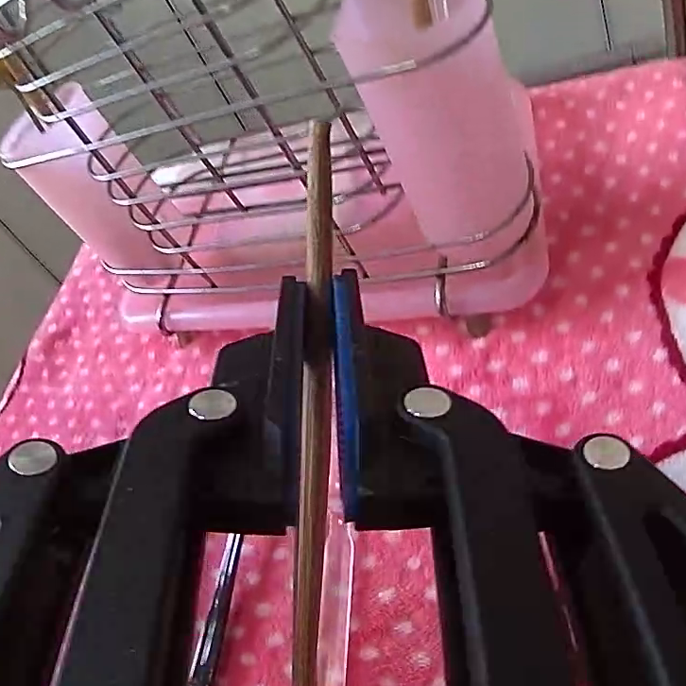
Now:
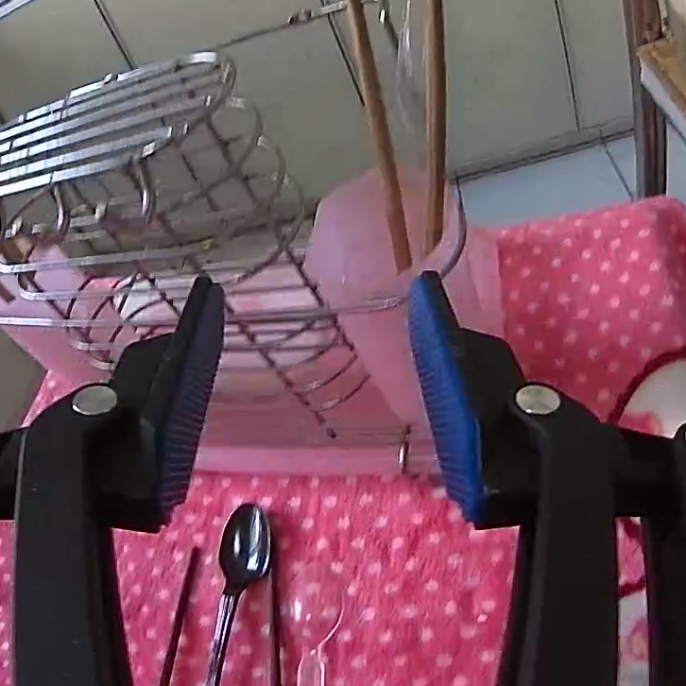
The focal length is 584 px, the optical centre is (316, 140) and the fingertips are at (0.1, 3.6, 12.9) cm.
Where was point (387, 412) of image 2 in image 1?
[420, 236]
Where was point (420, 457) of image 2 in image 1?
[459, 295]
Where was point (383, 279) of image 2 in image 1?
[402, 34]
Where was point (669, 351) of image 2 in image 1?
out of view
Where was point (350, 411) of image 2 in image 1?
[378, 236]
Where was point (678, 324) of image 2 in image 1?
out of view
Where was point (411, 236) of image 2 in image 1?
out of view
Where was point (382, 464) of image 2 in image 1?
[416, 307]
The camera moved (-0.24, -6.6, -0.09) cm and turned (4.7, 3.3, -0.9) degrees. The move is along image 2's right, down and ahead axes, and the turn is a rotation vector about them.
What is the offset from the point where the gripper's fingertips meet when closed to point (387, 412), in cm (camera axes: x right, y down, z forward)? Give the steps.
Same point in image 1: (420, 236)
Lens distortion: too large to triangulate
Depth by eye ~ 28.1 cm
Right of the camera ~ 3.8 cm
Down from the camera ~ 14.3 cm
From the fingertips = (right, down, depth) - fingertips = (3.8, 14.3, 28.1) - (0.1, 3.6, 12.9) = (3.7, 10.7, 15.2) cm
Between the fingers? no
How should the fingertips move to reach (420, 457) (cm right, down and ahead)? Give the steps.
Same point in image 1: (459, 295)
Lens distortion: too large to triangulate
Depth by eye ~ 26.0 cm
Right of the camera ~ 5.3 cm
Down from the camera ~ 16.0 cm
From the fingertips = (right, down, depth) - fingertips = (5.3, 16.0, 26.0) - (0.1, 3.6, 12.9) = (5.2, 12.4, 13.1) cm
Between the fingers? no
